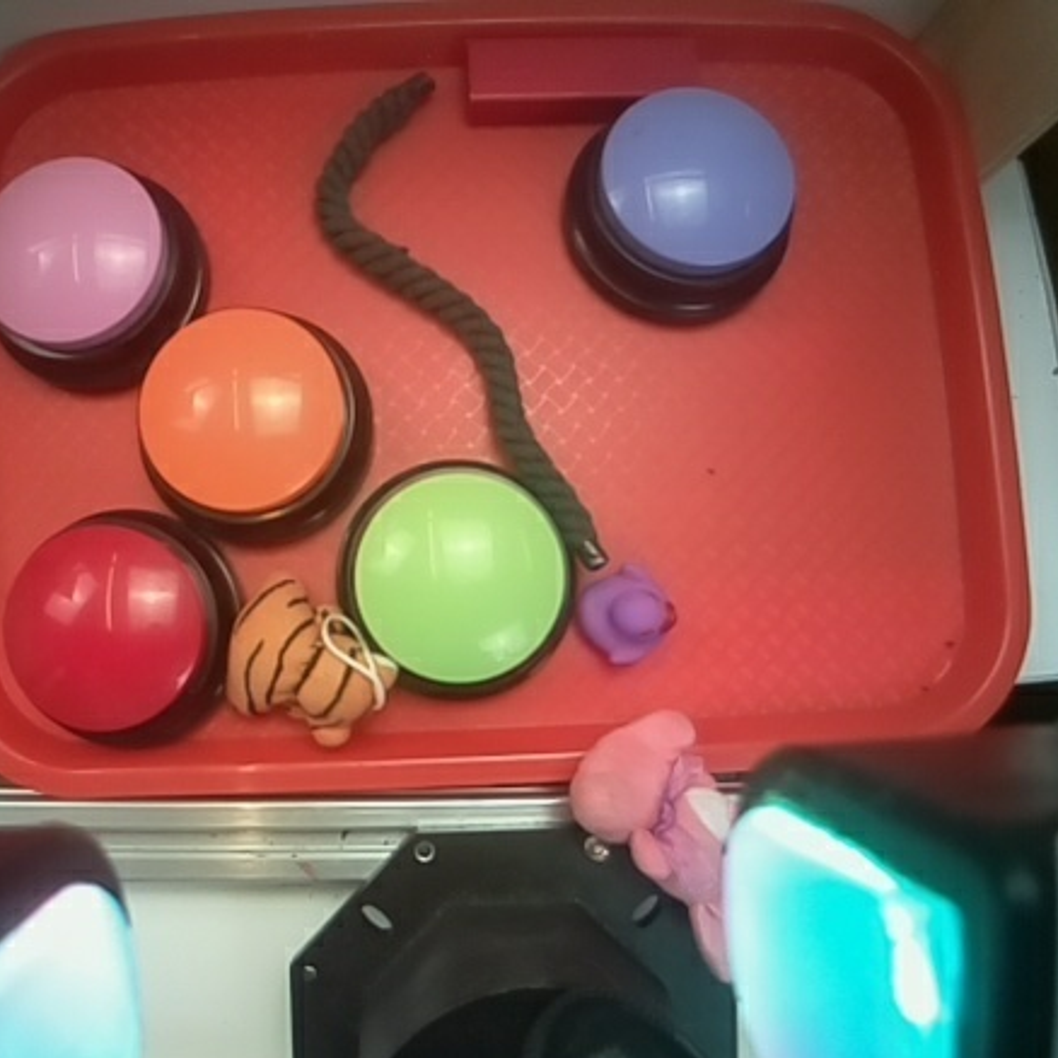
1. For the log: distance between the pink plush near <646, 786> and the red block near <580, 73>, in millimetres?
268
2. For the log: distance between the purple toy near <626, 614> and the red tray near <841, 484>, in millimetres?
103
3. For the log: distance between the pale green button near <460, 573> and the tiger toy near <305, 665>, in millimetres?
62
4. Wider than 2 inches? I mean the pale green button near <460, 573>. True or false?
True.
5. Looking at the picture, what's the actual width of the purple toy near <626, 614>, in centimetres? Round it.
3
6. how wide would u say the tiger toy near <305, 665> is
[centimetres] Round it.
6
